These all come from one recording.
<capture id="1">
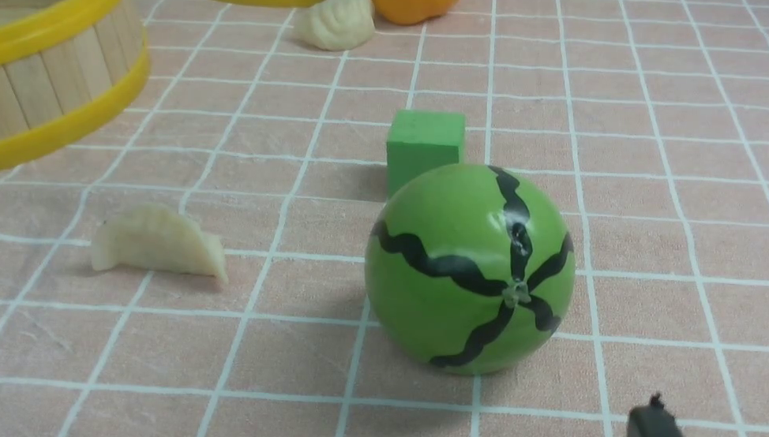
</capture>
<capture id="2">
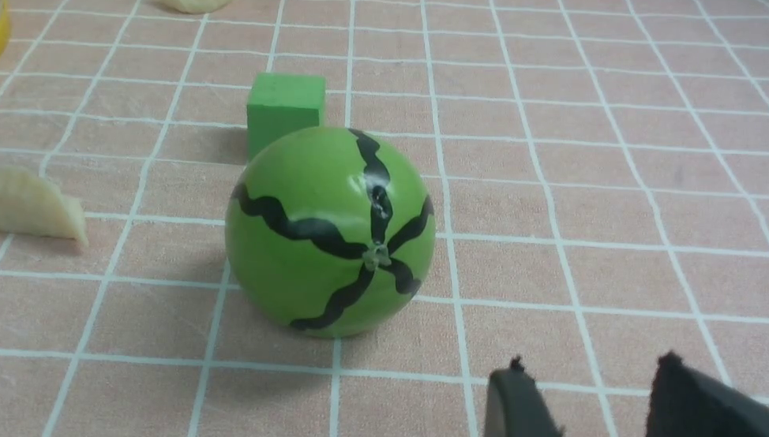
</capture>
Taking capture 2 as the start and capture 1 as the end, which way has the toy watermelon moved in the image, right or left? right
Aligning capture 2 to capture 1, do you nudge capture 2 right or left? right
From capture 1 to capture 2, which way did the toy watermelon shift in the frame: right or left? left
